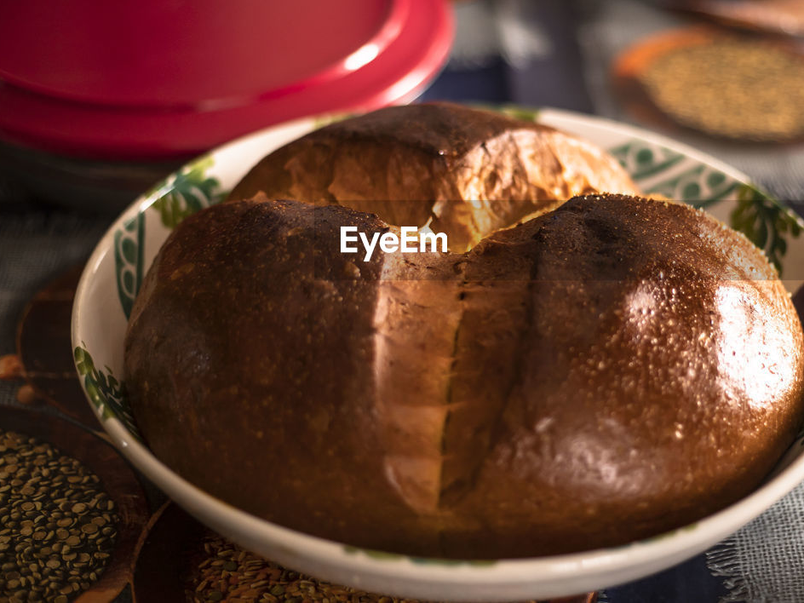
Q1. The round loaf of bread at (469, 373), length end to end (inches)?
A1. 9.4 in.

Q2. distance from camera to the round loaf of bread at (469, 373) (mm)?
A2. 486 mm.

